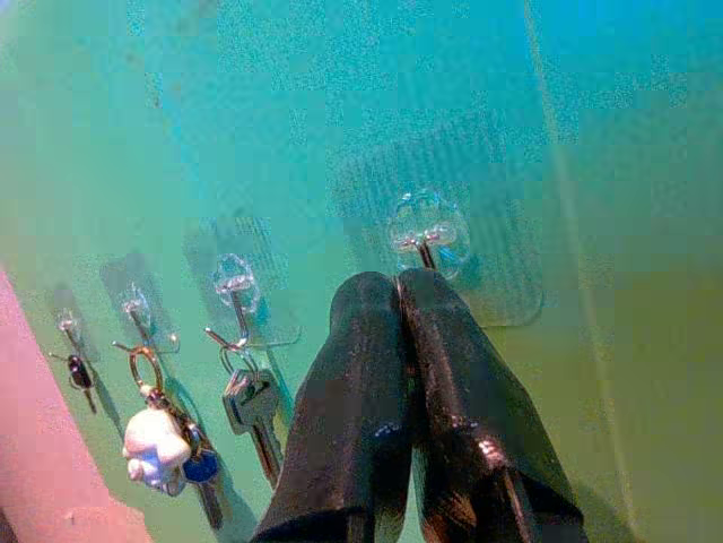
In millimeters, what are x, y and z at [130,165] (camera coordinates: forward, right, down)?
(197, -100, -44)

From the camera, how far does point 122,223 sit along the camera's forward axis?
217 millimetres

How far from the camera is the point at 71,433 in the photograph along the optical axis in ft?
1.296

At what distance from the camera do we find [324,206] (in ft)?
0.459

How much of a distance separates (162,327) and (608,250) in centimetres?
20.3

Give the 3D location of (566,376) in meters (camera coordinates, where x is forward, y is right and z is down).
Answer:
(0.113, 0.051, 0.027)

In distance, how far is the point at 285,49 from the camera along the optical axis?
0.425 ft

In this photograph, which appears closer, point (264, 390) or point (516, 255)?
point (516, 255)

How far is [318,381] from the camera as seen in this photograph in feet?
0.224

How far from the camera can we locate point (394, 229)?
0.421ft

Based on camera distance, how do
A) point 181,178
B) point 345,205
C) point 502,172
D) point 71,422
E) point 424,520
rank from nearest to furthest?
point 424,520 < point 502,172 < point 345,205 < point 181,178 < point 71,422

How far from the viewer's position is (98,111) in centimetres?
19.8

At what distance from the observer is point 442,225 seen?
12.0 cm

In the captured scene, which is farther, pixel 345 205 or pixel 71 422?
pixel 71 422

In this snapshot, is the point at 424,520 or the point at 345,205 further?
the point at 345,205

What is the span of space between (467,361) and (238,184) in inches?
4.58

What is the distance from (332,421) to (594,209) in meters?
0.074

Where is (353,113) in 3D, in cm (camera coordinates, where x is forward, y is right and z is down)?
(12.4, -0.2, -4.2)

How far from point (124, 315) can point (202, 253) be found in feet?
0.309

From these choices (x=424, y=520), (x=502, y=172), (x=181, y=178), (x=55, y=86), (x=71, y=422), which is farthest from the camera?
(x=71, y=422)

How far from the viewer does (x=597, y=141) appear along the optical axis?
0.307 ft

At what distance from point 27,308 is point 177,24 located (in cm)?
29.9

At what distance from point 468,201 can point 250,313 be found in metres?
0.103
